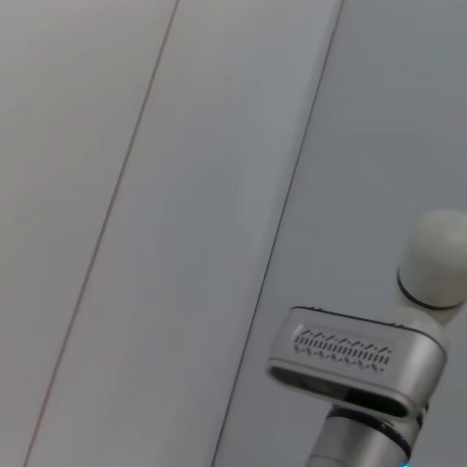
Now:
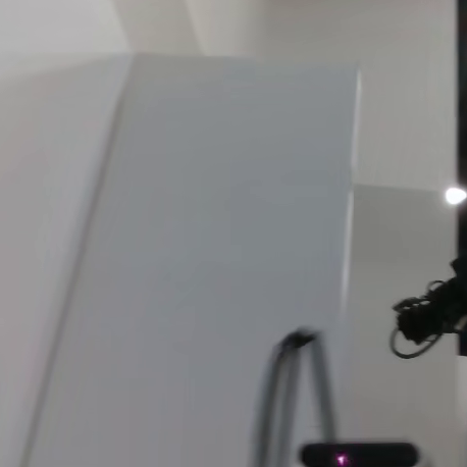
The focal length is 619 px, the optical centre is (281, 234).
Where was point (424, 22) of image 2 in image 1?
out of view
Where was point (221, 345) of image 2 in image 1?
[432, 205]
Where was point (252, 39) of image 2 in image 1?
out of view
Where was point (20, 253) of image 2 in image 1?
[262, 115]
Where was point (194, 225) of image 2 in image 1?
[412, 91]
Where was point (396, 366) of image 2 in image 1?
out of view
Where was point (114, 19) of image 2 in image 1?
out of view
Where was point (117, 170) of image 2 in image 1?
[343, 38]
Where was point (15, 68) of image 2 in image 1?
out of view
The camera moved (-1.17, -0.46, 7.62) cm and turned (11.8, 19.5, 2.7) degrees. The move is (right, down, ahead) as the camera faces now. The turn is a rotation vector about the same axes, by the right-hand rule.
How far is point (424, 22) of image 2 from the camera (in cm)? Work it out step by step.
Match in image 1: out of view, so can't triangulate
Depth by eye ~ 230.8 cm
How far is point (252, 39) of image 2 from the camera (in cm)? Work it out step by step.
Match in image 1: out of view, so can't triangulate
Depth by eye ~ 216.6 cm
